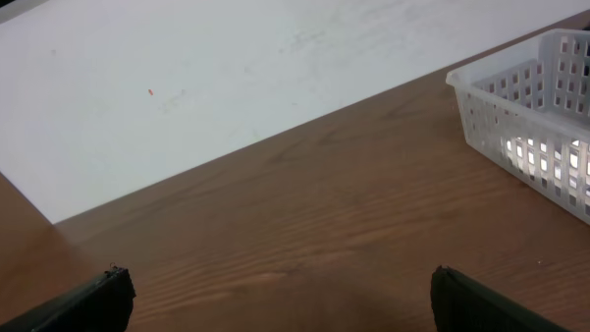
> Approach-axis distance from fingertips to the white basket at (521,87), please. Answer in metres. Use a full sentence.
Along the gripper's pointing direction, the white basket at (521,87) lies ahead of the fingertips by 0.291 m.
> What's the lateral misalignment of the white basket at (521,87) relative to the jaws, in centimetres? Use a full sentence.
The left-right offset of the white basket at (521,87) with respect to the end effector is 27.4 cm to the right.
